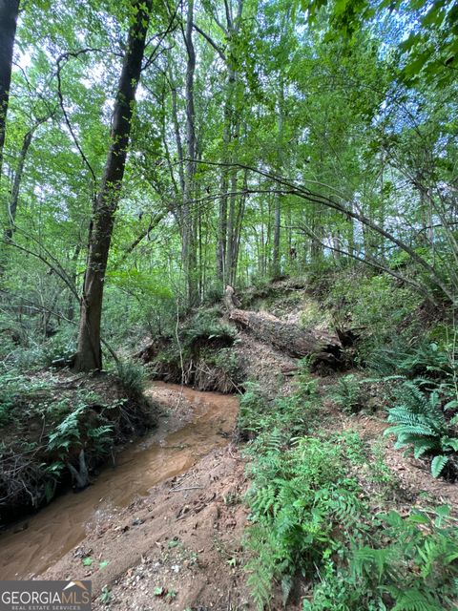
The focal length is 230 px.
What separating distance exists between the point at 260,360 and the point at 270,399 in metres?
1.44

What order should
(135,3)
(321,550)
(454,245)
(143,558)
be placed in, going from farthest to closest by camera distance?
(135,3) → (454,245) → (143,558) → (321,550)

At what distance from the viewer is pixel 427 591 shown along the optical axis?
1.12 meters

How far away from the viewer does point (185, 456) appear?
3.40 meters

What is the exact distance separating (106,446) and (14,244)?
3.17 metres

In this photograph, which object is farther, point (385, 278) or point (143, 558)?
point (385, 278)

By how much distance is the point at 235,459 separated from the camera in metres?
2.84

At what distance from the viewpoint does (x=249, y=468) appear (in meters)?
2.37

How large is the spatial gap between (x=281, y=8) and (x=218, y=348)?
19.4 ft

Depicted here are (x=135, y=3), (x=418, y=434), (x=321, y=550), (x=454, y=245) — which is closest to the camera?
(x=321, y=550)

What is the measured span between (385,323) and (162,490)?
13.1ft

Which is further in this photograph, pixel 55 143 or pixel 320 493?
pixel 55 143

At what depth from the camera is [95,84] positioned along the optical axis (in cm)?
447

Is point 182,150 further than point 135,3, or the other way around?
point 182,150

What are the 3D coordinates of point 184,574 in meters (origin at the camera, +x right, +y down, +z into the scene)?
(-0.30, 1.85, 1.60)

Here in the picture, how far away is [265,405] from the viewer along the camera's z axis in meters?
3.51

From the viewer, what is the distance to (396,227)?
3.14 metres

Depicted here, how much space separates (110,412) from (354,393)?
11.9 ft

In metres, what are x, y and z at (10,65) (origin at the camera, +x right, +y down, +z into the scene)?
(-3.57, -3.92, 3.80)

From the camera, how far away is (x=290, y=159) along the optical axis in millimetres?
3521

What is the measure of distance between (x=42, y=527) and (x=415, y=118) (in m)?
5.86

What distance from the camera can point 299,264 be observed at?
6.82m

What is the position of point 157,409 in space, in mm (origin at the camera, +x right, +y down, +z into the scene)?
(-1452, 2115, 4758)
